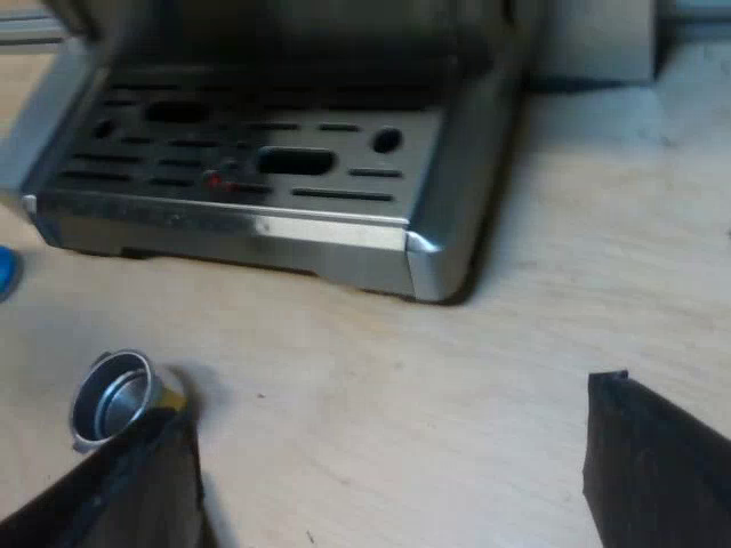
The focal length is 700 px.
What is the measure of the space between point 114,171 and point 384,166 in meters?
0.196

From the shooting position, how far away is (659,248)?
380 millimetres

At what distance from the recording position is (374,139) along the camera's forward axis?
40.8cm

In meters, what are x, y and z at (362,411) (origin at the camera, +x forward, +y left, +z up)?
(0.390, 0.007, -0.070)

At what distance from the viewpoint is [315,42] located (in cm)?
44.0

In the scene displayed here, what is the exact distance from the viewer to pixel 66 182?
48.2 cm

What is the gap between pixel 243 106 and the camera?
1.513 feet

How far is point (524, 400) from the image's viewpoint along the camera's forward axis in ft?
1.192

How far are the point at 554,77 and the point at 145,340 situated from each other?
12.49 inches

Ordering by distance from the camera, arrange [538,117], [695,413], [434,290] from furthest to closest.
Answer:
1. [538,117]
2. [434,290]
3. [695,413]

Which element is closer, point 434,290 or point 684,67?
point 434,290

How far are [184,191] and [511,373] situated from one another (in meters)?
0.231

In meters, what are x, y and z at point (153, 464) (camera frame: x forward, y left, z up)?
(0.091, 0.029, -0.023)

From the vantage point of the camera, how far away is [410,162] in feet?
1.278

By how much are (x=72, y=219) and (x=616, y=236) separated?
35.2cm

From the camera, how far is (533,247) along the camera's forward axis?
0.406m

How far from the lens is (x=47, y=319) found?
50.6 cm

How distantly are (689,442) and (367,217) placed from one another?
0.307 m

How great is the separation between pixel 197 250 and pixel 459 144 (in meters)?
0.183

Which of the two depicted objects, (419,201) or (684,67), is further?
(684,67)

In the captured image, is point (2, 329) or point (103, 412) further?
point (2, 329)

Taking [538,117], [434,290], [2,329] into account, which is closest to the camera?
[434,290]

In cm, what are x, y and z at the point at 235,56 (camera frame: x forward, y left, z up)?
(47.7, 9.5, 15.6)
